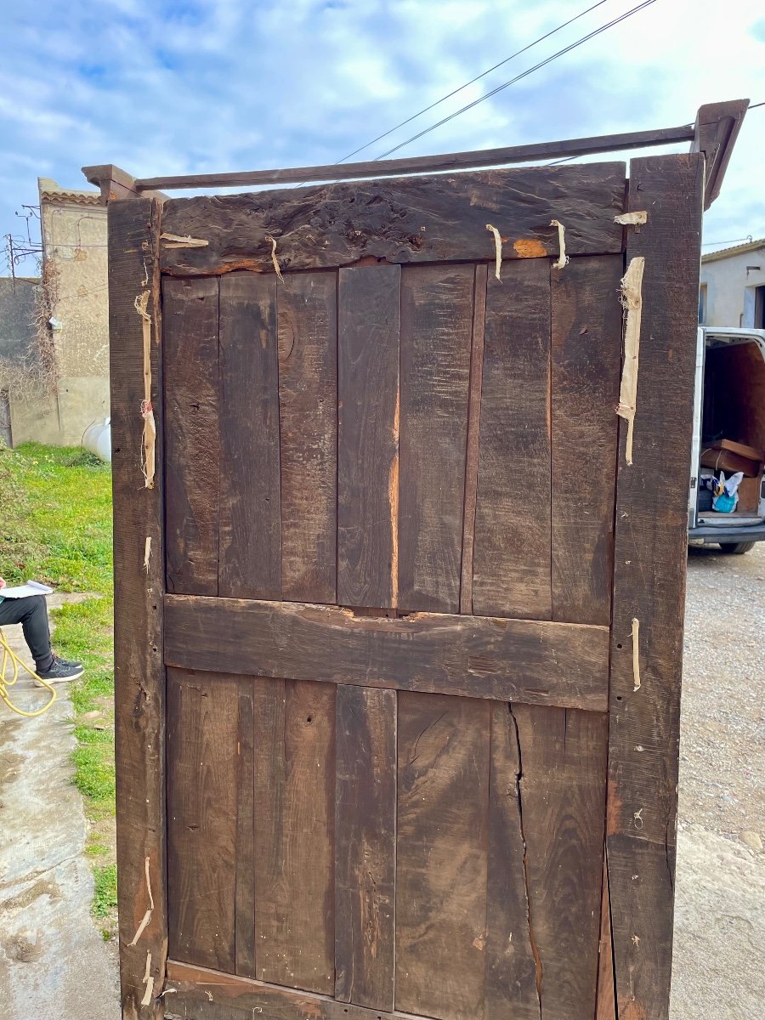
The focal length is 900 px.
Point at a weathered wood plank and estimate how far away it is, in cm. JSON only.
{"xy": [399, 219], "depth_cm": 197.0}
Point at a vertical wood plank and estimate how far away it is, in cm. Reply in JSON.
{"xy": [585, 435], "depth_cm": 192.3}
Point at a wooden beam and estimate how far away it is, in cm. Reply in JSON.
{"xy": [420, 161], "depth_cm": 203.4}
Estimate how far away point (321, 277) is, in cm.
204.4
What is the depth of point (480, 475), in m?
1.98
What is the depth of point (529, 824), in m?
2.01
